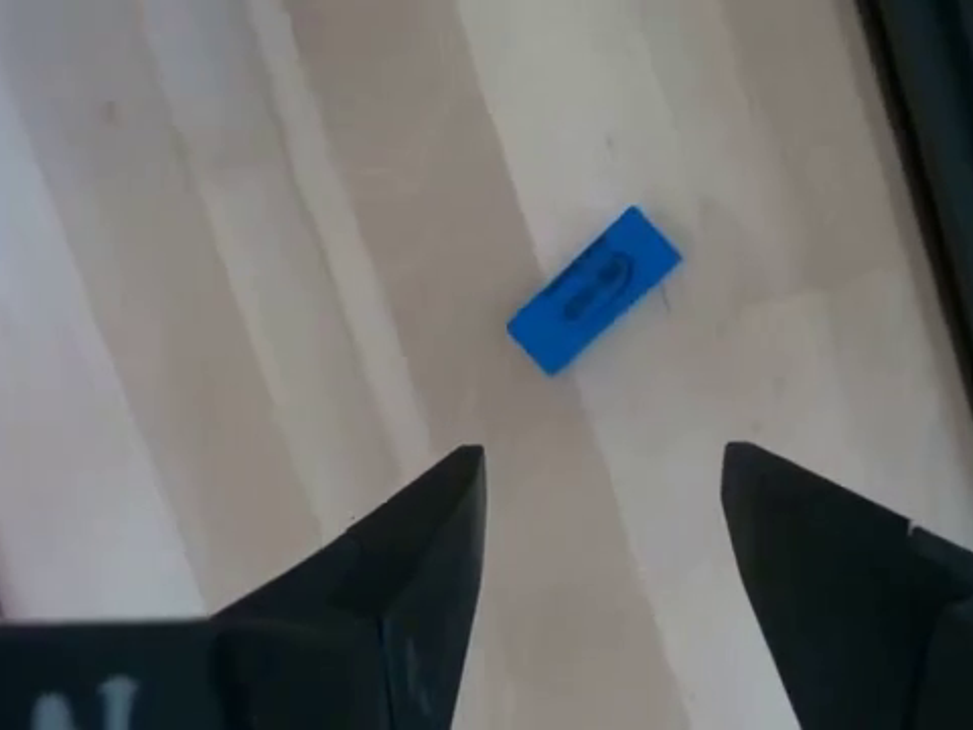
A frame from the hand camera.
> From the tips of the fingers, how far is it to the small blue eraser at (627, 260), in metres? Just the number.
0.082
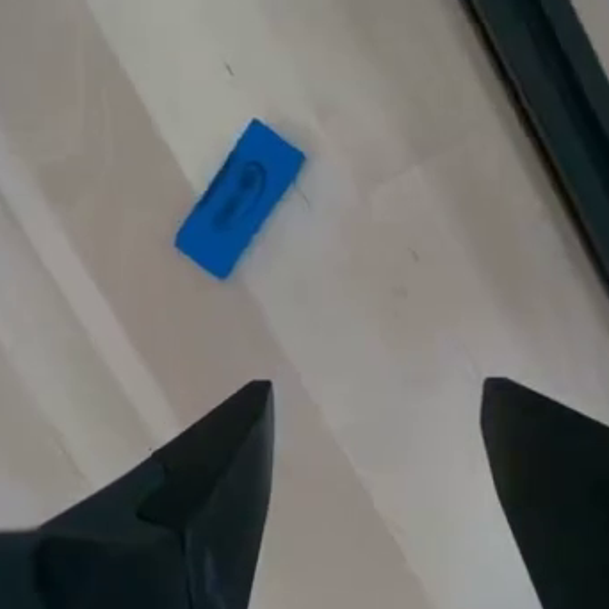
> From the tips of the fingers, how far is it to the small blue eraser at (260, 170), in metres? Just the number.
0.098
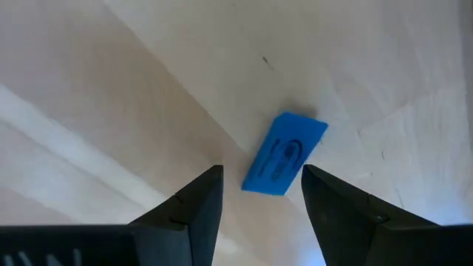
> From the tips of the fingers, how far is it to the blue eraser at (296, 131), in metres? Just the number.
0.027
